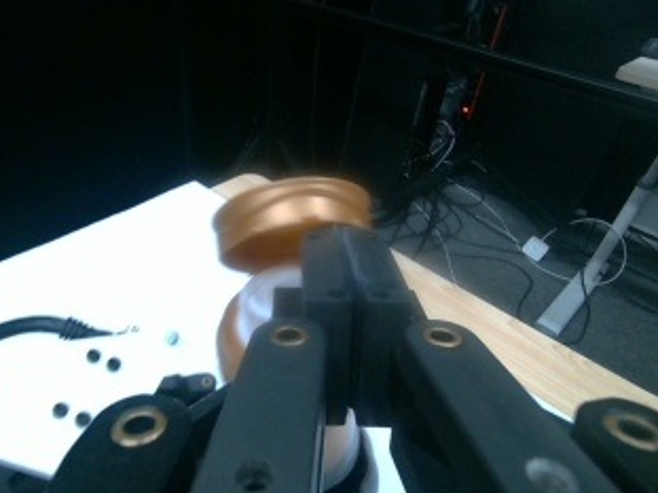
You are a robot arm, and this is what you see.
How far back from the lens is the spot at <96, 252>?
46.0 centimetres
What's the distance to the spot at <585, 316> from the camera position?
147.0 centimetres
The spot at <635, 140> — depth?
140.8 centimetres
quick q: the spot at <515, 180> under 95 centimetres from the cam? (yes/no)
no
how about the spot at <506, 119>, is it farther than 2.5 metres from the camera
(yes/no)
no
